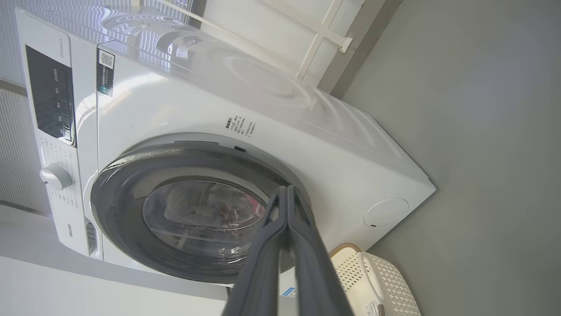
Determine whether pixel (229, 228) or pixel (83, 276) is closer to the camera.
=> pixel (229, 228)
The door at pixel (114, 184) is how far from the camera, in inches? Digits only.
=> 14.3
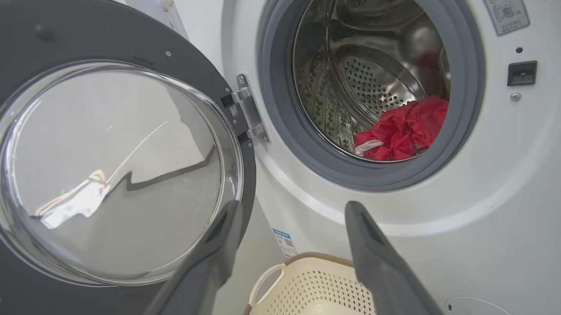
Determine whether the red clothes at pixel (402, 133) or the washing machine door at pixel (100, 172) is closer to the camera.
=> washing machine door
The steel drum at pixel (371, 55) is how far from the camera, in inches? Digits only.
=> 23.5
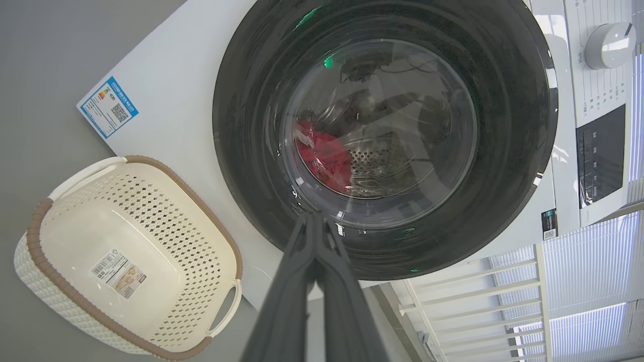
Determine whether the door at pixel (251, 101) or pixel (57, 43) is closer to the camera.
=> door at pixel (251, 101)
Pixel (141, 323) is how far from the camera, in inches? Digits only.
=> 15.3
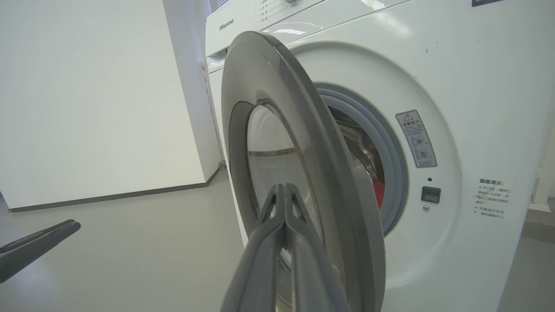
Determine whether pixel (145, 232) or the white wall at pixel (86, 86) is closer to the camera.
=> pixel (145, 232)
Pixel (448, 224) is how far from the camera, in inches? Digits only.
=> 10.5
